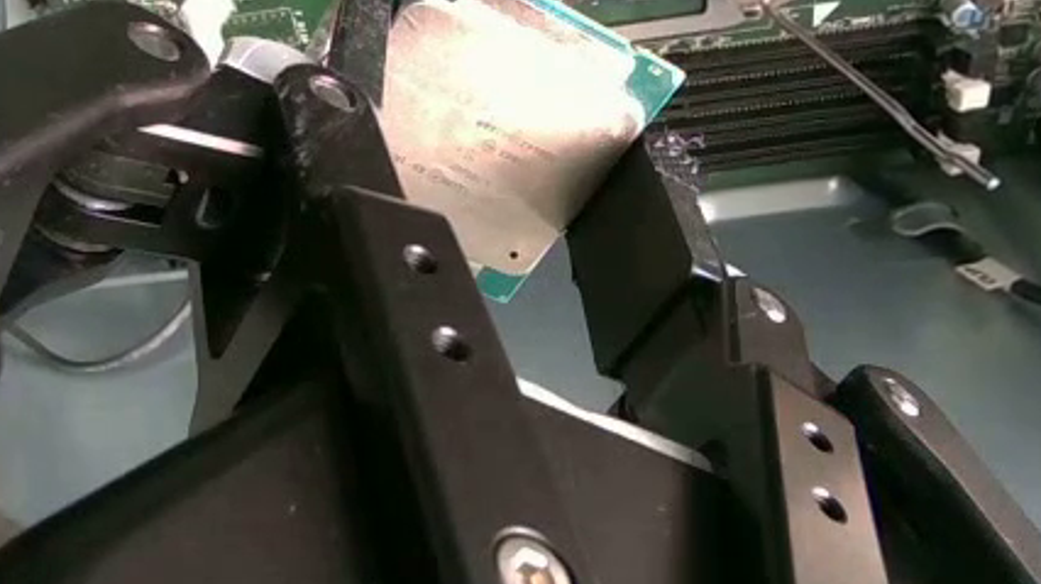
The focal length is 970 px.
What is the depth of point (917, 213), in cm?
25.6
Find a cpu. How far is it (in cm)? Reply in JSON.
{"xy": [521, 103], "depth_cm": 14.2}
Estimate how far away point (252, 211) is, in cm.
11.5
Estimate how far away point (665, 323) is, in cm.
12.6
